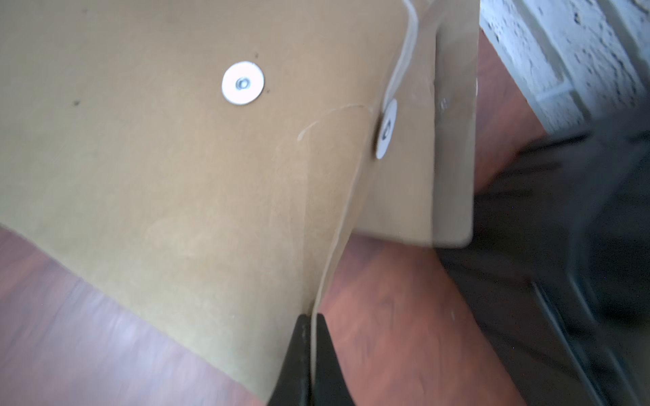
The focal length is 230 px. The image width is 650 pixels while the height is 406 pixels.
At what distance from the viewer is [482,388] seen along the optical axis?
0.780ft

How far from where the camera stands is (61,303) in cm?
15.3

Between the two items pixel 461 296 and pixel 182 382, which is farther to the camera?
pixel 461 296

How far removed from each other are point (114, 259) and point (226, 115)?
4.80 inches

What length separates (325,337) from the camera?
0.080 metres

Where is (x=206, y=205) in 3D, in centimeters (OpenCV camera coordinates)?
(-7.8, 0.4, 16.6)

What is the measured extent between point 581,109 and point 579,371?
28.2 cm

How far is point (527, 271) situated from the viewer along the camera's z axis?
0.133 m

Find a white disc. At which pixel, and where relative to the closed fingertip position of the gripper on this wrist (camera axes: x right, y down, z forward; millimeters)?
[242, 83], offset (-55, -134, 81)

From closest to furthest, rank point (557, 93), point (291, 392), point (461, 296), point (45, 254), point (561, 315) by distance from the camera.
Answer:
point (291, 392) < point (561, 315) < point (45, 254) < point (461, 296) < point (557, 93)

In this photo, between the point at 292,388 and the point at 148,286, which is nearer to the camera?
the point at 292,388

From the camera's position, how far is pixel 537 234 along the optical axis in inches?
5.32

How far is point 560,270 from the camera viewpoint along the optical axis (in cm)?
11.7

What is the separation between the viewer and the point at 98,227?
6.12 inches

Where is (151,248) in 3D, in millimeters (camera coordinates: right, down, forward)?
(-114, 32, 160)

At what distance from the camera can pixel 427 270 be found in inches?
8.89

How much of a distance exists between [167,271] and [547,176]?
0.292 meters

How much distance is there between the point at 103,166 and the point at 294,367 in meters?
0.179

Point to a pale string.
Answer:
(404,52)
